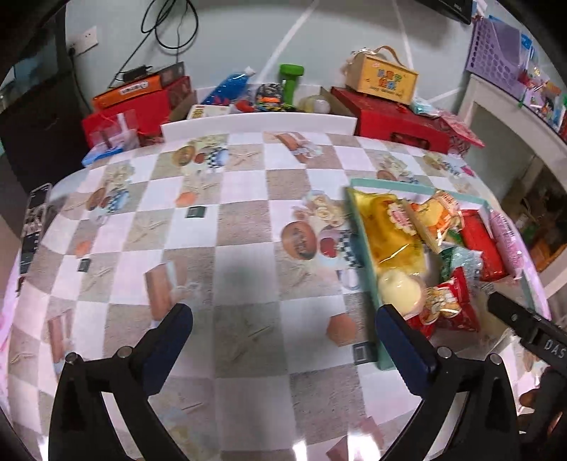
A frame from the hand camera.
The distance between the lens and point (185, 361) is 15 centimetres.
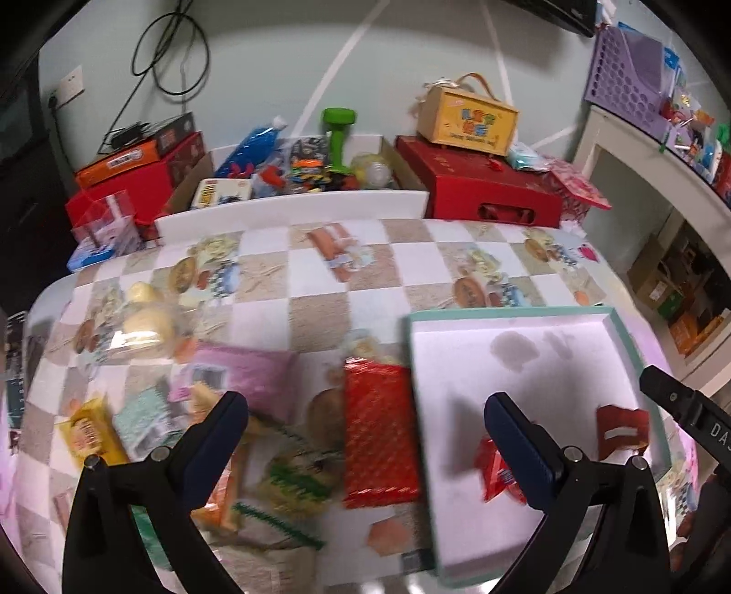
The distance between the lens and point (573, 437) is 19 centimetres.
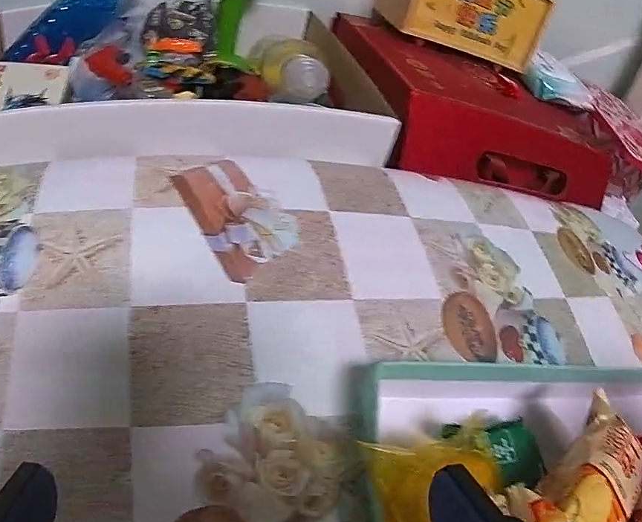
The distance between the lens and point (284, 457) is 19 centimetres.
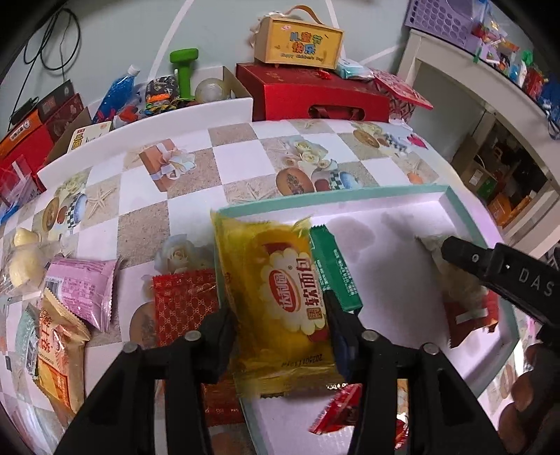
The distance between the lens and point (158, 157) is 22 centimetres.
